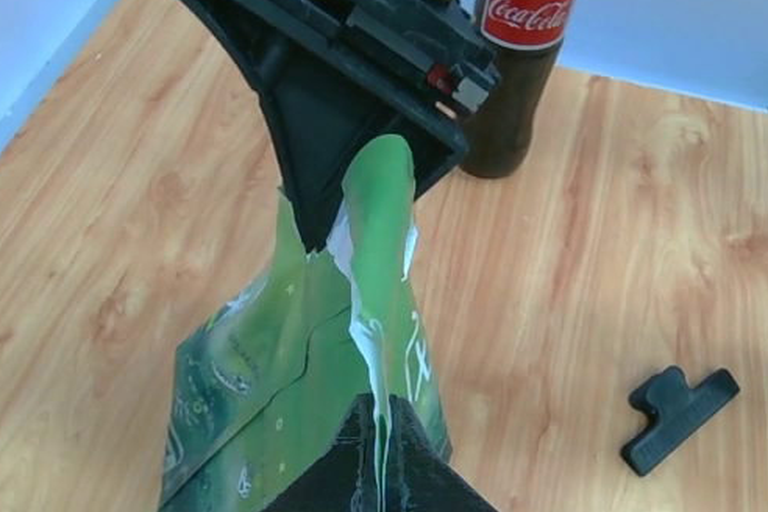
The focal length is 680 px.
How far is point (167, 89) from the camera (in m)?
0.58
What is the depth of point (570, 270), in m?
0.50
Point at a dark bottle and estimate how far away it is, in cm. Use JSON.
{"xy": [534, 22], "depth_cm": 41.9}
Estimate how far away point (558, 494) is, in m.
0.42
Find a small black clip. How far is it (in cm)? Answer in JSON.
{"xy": [676, 405], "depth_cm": 43.9}
